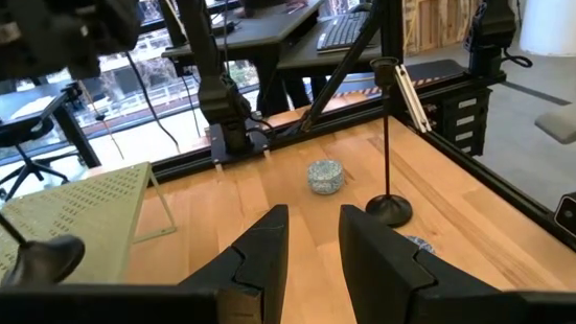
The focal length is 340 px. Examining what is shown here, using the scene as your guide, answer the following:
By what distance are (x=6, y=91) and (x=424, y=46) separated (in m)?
3.85

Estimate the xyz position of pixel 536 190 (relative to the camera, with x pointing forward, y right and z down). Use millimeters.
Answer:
(1730, 1262, 146)

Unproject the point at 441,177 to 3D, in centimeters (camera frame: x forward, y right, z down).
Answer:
(57.5, 25.9, 2.5)

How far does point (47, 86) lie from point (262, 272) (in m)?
2.62

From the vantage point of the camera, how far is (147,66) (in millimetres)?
3155

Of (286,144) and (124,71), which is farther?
(124,71)

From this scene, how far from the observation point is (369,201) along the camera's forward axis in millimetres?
547

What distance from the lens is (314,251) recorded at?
1.602 feet

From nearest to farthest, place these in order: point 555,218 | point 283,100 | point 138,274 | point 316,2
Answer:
point 555,218
point 138,274
point 283,100
point 316,2

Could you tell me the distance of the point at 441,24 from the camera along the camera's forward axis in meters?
3.72

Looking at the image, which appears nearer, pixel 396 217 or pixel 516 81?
pixel 396 217

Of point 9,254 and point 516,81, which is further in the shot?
point 516,81

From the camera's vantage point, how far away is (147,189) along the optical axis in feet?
2.34

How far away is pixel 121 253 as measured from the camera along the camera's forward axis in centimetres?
35.1

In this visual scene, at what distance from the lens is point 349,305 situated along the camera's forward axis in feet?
1.33

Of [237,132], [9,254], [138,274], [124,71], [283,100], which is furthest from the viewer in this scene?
[124,71]

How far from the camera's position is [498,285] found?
1.287 ft

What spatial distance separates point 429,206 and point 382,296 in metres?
0.49

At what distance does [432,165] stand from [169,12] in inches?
37.85

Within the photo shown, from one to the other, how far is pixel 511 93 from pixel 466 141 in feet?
7.44

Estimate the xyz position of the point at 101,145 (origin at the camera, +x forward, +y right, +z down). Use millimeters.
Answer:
(2810, -1572, -137)

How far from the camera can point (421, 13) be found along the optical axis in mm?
3624

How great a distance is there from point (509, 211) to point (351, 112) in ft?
1.35
